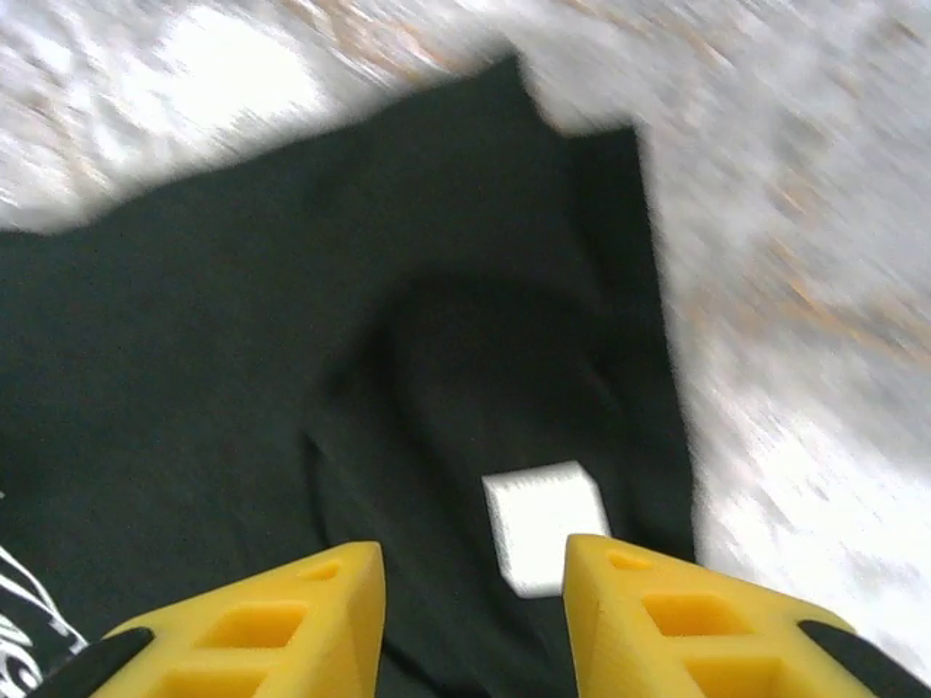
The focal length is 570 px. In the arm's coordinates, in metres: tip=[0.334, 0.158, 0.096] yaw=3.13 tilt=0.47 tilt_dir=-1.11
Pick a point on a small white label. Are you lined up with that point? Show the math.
Small white label: pixel (543, 524)
Where the gripper would land: (525, 475)
Error right in the image ≈ 0.005 m
Error up in the image ≈ -0.013 m
Image right, in the arm's axes = (cos(yaw), sin(yaw)) = (cos(3.13), sin(3.13)) = (-1.000, 0.012)
Image up, in the arm's axes = (-sin(yaw), cos(yaw)) = (-0.012, -1.000)
Move = error right * image right + error up * image up = 0.005 * (-1.000, 0.012) + (-0.013) * (-0.012, -1.000) = (-0.005, 0.013) m
Target = tip + move = (0.334, 0.158) + (-0.005, 0.013) = (0.329, 0.171) m
Distance to move = sqrt((-0.005)^2 + 0.013^2) = 0.014 m
Lined up (within 0.02 m)? 0.014 < 0.02, so yes
